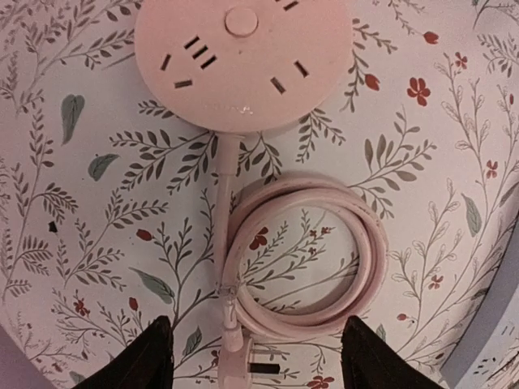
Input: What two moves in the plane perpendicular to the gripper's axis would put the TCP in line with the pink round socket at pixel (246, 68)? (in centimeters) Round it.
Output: Go 1 centimeter left and 9 centimeters up.
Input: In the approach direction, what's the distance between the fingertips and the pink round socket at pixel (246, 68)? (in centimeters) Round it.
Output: The pink round socket at pixel (246, 68): 6 centimeters.
